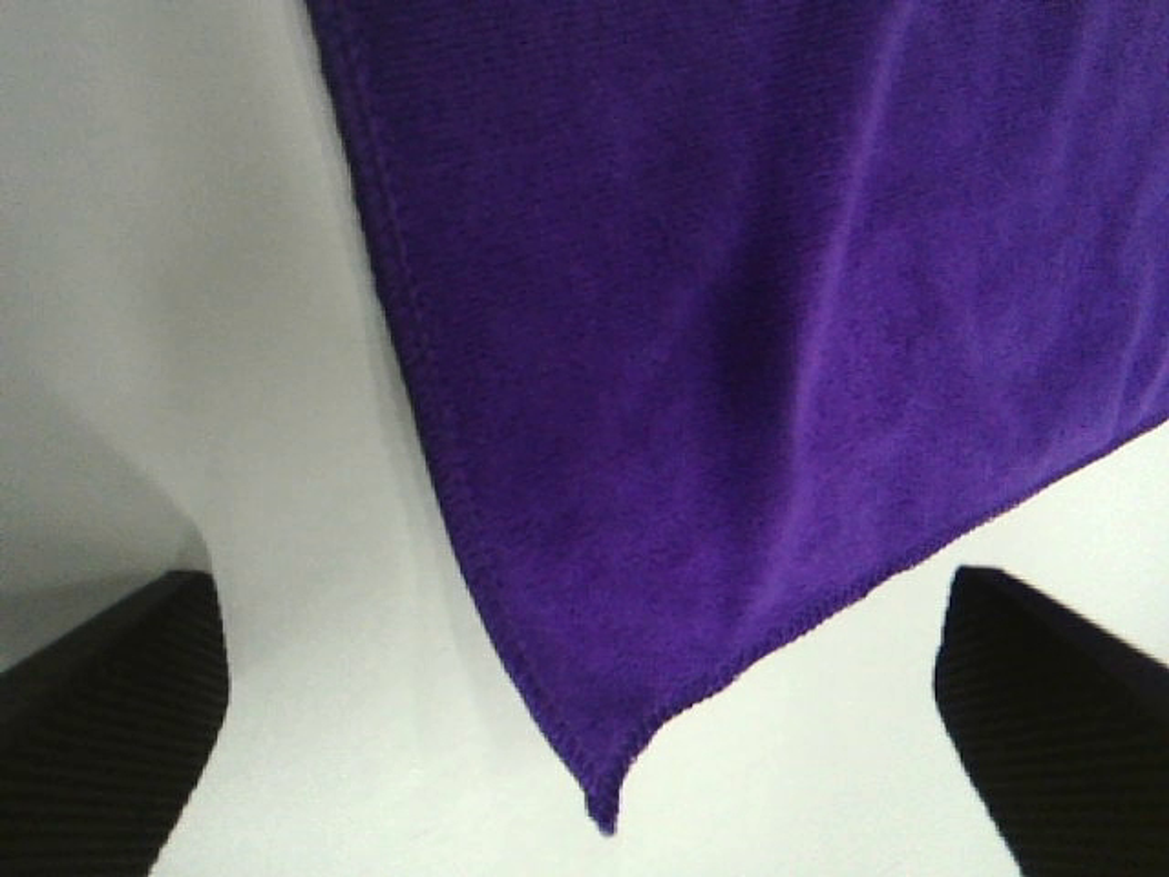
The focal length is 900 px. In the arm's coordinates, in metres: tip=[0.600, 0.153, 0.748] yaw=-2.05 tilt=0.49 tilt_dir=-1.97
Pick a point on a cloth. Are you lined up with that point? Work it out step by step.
Cloth: at (764, 291)
Where the gripper would land: (499, 548)
Gap right in the picture ~ 0.051 m
Gap up in the picture ~ 0.037 m
Picture right, in the arm's axes = (cos(yaw), sin(yaw)) = (cos(-2.05), sin(-2.05)) = (-0.461, -0.887)
Picture up, in the arm's axes = (-sin(yaw), cos(yaw)) = (0.887, -0.461)
Move = gap right * picture right + gap up * picture up = 0.051 * (-0.461, -0.887) + 0.037 * (0.887, -0.461) = (0.009, -0.062) m
Target = tip + move = (0.600, 0.153) + (0.009, -0.062) = (0.609, 0.091) m
Distance to move = sqrt(0.009**2 + (-0.062)**2) = 0.063 m
Lined up (within 0.02 m)? 0.063 >= 0.02, so no
